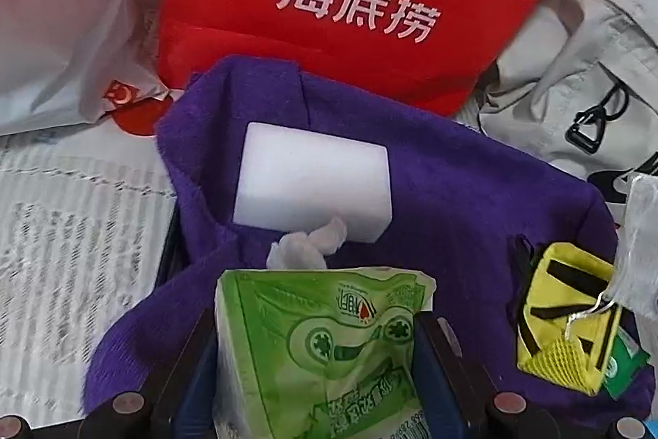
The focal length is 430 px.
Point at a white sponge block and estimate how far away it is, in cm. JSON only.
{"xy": [311, 183], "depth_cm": 21.8}
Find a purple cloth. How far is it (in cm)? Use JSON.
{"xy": [464, 201], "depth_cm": 29.7}
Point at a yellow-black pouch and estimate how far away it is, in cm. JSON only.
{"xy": [562, 317], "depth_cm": 24.3}
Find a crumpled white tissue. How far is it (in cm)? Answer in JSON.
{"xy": [307, 243], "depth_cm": 20.1}
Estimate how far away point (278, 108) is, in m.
0.26
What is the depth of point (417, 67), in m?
0.27
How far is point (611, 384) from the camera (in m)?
0.23
